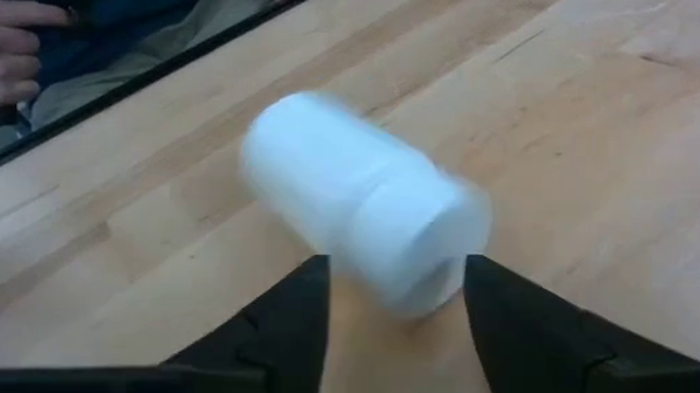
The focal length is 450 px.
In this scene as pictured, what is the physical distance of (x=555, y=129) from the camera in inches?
6.34

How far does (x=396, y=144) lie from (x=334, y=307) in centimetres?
5.1

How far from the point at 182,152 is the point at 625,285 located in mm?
182

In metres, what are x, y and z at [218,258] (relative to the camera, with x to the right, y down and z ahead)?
(-0.046, 0.022, 0.158)

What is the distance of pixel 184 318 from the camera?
0.470 feet

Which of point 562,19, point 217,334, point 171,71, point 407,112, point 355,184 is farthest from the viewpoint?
point 171,71

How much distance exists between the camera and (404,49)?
0.223m

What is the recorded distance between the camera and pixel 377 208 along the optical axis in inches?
4.20

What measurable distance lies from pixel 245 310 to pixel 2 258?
0.553ft

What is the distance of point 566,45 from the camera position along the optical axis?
194mm

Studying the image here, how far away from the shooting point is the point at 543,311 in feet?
0.241

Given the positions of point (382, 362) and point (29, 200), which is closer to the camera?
point (382, 362)

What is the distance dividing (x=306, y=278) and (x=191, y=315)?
0.234ft

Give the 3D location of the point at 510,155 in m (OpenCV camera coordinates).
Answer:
(0.058, -0.015, 0.158)

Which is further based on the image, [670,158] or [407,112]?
[407,112]

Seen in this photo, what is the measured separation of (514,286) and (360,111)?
0.128m

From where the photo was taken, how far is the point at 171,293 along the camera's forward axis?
0.498ft

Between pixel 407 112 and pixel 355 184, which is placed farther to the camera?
pixel 407 112

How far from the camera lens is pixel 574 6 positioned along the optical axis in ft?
0.707

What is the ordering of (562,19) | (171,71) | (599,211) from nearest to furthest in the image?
(599,211), (562,19), (171,71)

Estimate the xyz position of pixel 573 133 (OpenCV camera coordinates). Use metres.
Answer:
(0.081, -0.023, 0.158)

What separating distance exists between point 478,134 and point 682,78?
0.080 metres

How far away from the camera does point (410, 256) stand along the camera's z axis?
0.335 ft
